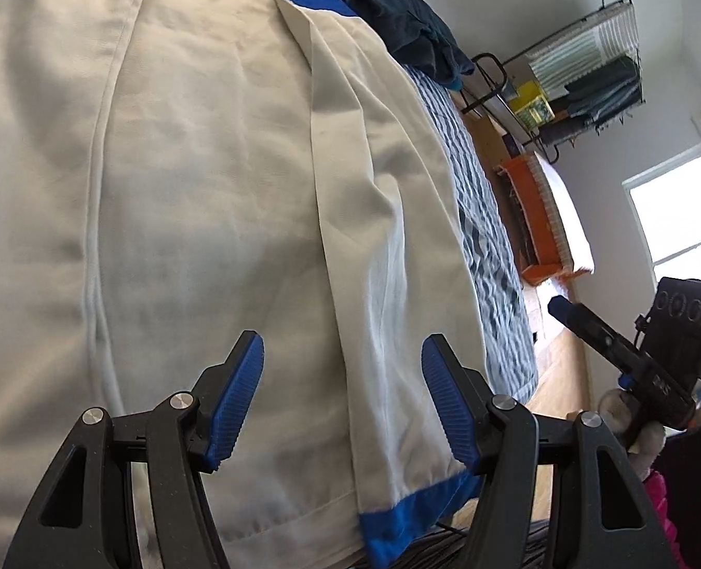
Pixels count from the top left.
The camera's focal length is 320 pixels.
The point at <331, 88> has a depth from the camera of 23.3 cm.
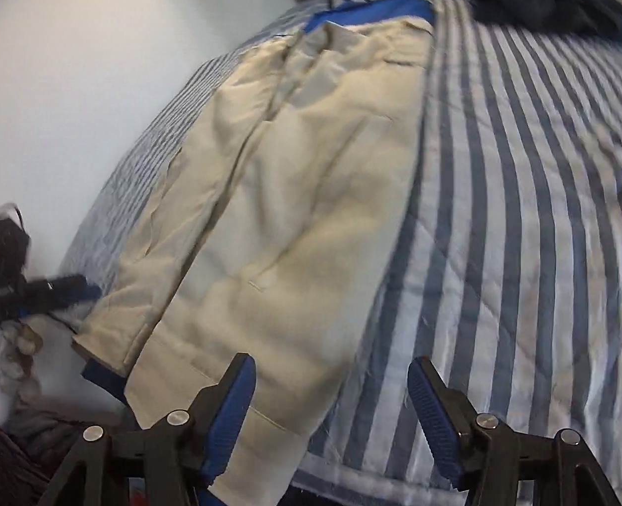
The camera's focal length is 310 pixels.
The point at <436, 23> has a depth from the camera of 33.8 cm.
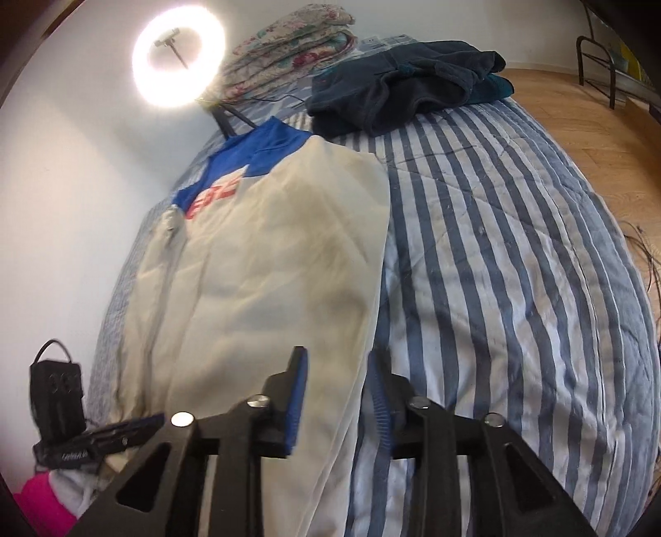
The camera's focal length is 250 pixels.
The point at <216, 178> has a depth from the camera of 46.5 cm.
